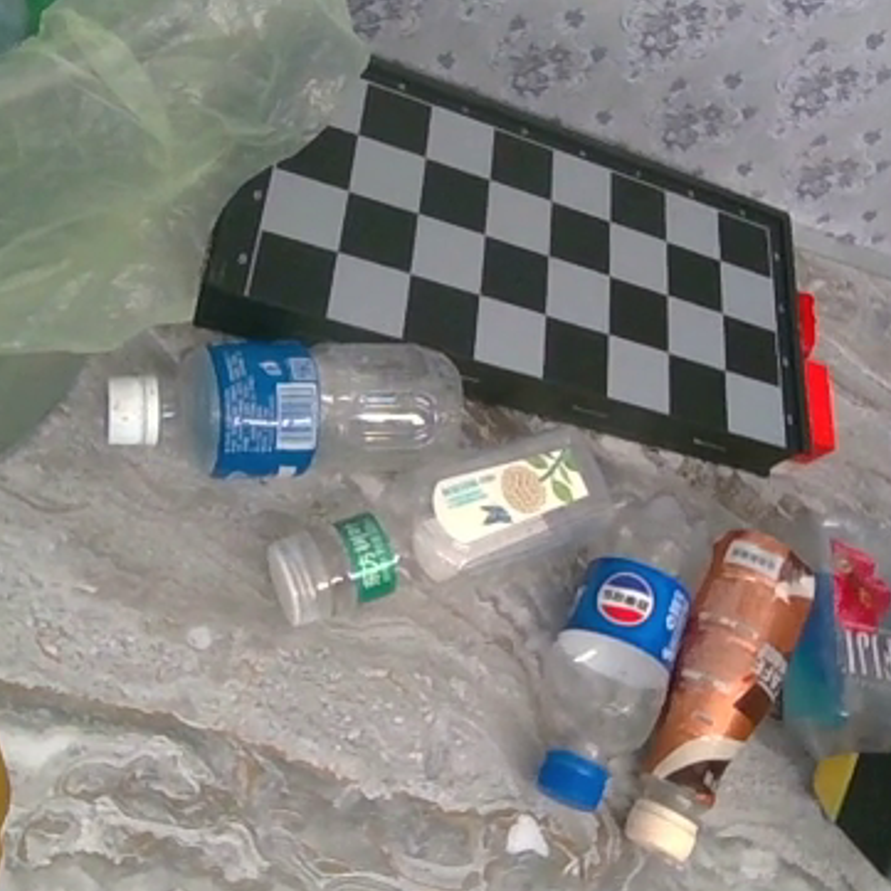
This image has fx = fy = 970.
What would a ruler say the blue-labelled bottle near (615, 650) is, lengthwise?
6.2 in
What gripper opening do I need for the blue-labelled bottle near (615, 650)?
2.1 in
How far apart, point to point, are the blue-labelled bottle near (615, 650) and the blue label near (270, 403)?
7.7 in
What width must the gripper clear to close on the blue label near (270, 403)?
1.7 in
